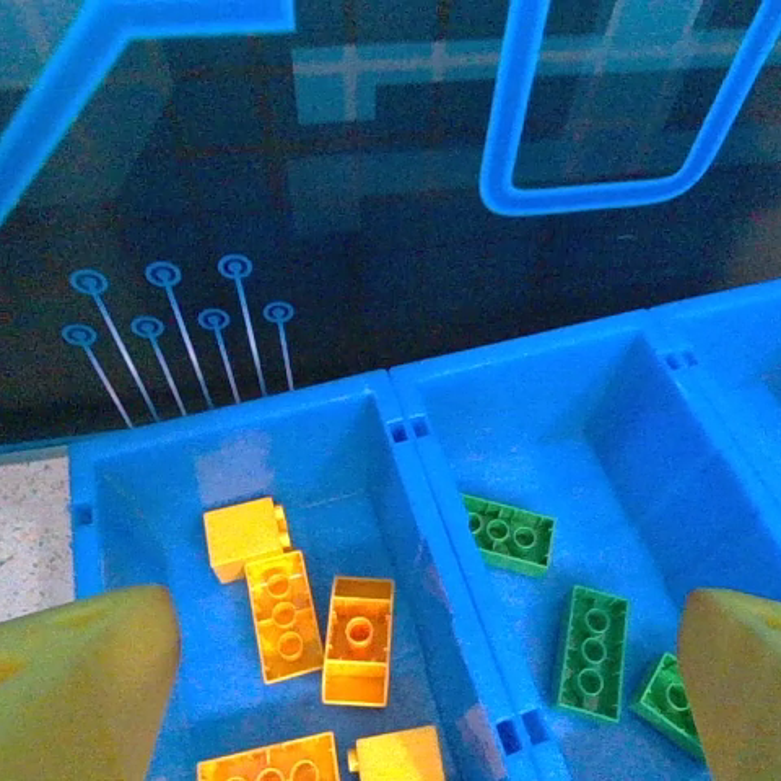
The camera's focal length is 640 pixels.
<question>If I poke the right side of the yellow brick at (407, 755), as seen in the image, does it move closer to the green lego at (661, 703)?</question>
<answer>no</answer>
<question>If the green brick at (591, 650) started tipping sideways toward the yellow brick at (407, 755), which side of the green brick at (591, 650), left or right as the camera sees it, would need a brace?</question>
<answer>left</answer>
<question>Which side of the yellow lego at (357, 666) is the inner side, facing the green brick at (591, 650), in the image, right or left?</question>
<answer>right</answer>
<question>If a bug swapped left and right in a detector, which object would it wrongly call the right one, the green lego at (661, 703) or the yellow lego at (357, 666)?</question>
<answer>the yellow lego</answer>
